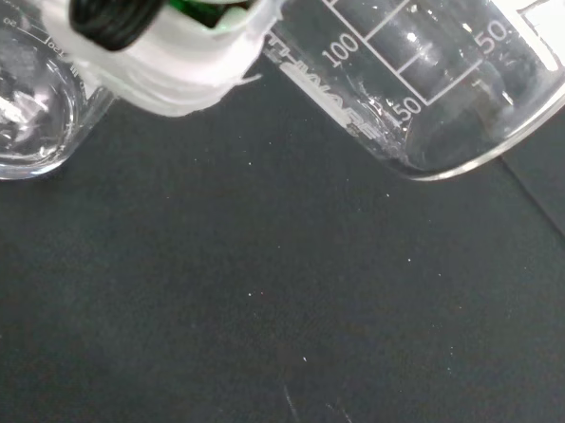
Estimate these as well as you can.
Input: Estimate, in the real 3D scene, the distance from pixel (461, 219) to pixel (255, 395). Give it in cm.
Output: 24.0cm
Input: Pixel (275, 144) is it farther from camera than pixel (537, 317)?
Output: no
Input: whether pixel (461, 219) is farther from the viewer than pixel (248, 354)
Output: yes
